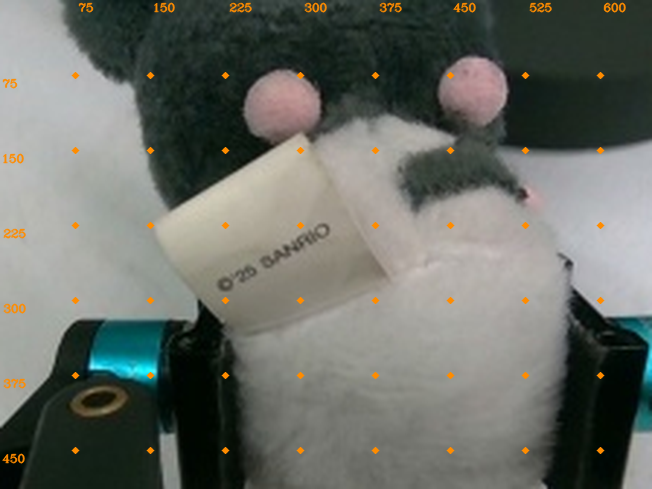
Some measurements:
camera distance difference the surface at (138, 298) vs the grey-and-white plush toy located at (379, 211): 0.106 meters
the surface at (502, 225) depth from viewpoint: 0.077 meters
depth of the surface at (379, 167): 0.077 meters
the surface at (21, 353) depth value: 0.175 meters
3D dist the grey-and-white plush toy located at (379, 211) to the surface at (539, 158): 0.131 meters
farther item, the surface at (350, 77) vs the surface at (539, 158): the surface at (539, 158)
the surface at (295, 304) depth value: 0.076 meters
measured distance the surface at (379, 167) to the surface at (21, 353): 0.141 meters
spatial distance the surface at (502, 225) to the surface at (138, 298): 0.129 meters
